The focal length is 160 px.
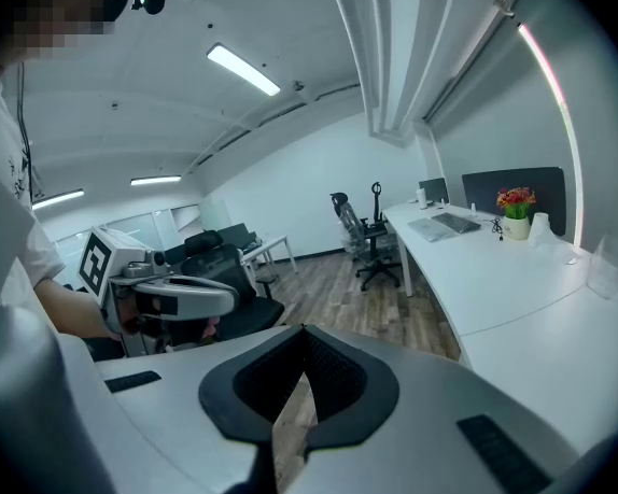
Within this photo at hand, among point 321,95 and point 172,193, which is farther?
point 172,193

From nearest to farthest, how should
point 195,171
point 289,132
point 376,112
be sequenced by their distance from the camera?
point 376,112 < point 289,132 < point 195,171

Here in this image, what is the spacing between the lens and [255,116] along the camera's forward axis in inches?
115.44

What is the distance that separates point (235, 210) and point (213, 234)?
290.9cm

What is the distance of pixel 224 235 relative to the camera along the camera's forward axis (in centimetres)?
215.0

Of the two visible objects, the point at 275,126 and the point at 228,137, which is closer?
the point at 275,126

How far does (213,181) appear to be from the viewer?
395.5 centimetres

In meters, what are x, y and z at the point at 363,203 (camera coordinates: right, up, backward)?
(1.004, 0.793, -2.880)

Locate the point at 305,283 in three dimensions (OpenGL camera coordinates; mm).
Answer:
(-58, -577, -2526)

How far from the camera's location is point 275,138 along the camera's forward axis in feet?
10.069

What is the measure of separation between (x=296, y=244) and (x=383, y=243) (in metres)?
2.249

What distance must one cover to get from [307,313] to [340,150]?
278.7 centimetres

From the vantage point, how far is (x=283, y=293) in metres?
2.421

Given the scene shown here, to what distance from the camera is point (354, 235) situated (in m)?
1.758

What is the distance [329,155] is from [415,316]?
287.6 centimetres

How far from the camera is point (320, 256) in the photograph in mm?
3559

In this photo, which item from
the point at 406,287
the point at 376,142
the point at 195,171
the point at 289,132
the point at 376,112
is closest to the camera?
the point at 406,287

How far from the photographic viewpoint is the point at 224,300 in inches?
5.95

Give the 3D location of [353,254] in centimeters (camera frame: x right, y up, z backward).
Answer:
(51.1, -8.6, -183.0)

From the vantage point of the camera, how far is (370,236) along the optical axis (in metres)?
1.567

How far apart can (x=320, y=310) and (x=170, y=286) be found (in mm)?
1747

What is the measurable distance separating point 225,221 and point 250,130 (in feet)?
7.766

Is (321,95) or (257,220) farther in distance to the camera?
(257,220)
